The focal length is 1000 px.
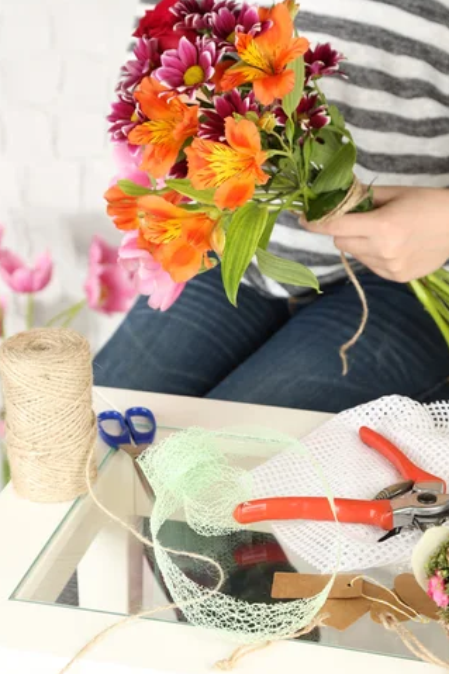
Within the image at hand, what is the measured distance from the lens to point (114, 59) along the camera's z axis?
143 centimetres

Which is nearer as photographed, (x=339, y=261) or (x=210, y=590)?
(x=210, y=590)

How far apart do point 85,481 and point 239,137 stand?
26 centimetres

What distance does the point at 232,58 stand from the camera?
67cm

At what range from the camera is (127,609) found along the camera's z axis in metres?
0.57

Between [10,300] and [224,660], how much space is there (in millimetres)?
1140

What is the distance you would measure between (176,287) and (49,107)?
87cm

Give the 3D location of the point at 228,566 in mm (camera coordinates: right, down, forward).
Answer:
(3, 143, 621)

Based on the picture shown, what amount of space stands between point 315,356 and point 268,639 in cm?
46

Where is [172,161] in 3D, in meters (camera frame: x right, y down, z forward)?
(-0.03, -0.11, 0.61)

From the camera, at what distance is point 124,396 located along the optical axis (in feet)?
2.78

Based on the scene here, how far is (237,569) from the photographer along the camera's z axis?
0.62 metres

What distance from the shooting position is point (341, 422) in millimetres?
779

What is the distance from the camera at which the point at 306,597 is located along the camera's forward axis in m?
0.59

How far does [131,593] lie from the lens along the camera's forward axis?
0.59 metres

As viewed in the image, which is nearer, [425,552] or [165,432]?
[425,552]

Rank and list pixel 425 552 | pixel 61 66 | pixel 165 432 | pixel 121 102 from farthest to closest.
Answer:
pixel 61 66 → pixel 165 432 → pixel 121 102 → pixel 425 552

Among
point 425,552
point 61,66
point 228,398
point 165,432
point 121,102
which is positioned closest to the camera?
point 425,552

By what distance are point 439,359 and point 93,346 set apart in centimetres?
73

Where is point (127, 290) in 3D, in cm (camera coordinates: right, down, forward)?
(-15, -7, 151)

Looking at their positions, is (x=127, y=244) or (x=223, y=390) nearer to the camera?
(x=127, y=244)

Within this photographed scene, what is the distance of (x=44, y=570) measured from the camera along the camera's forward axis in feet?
2.03

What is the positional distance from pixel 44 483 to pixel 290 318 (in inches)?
19.3
